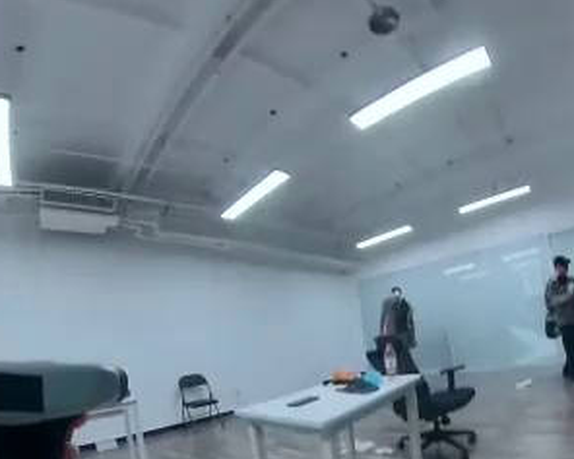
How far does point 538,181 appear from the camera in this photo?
14.632 feet

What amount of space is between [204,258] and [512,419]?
16.078 ft

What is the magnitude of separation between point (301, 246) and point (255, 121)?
306.5 cm

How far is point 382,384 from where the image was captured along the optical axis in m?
1.348

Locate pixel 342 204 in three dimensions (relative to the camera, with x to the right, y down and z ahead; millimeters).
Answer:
(1106, -533, 6044)

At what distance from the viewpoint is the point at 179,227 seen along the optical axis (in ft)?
14.955

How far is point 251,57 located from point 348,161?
2.330 metres

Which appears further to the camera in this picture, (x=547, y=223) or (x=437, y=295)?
(x=437, y=295)

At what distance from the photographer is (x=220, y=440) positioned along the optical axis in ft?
9.350

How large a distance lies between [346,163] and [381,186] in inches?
46.30

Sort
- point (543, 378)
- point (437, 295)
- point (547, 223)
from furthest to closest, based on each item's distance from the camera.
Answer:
point (437, 295) → point (547, 223) → point (543, 378)

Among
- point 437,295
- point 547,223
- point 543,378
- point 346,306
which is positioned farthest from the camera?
point 346,306

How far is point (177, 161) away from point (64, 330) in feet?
8.882

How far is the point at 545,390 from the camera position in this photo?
2338 mm

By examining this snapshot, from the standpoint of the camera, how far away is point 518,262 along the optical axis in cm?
439.6

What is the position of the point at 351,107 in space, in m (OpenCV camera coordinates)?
(0.747, -1.507, 3.587)

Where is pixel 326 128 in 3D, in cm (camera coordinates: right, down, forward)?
(49.5, -133.2, 393.2)

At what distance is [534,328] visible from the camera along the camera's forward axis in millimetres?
3841

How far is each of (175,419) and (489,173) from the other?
6.728 metres

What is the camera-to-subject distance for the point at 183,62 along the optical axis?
2.549 m

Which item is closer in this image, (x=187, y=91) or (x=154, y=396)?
(x=187, y=91)

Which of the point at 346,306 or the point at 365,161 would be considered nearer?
the point at 365,161

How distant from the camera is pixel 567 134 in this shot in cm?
364.5
